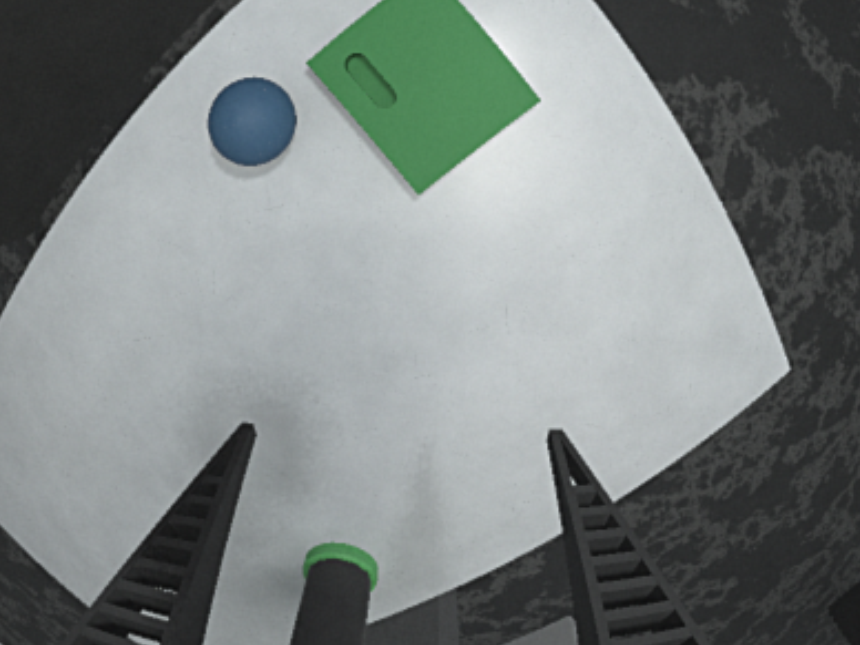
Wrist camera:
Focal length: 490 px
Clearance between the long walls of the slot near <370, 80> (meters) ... 0.02
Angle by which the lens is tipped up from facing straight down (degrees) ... 21
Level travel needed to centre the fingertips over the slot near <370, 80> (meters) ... 0.14
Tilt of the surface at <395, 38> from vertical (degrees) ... 90
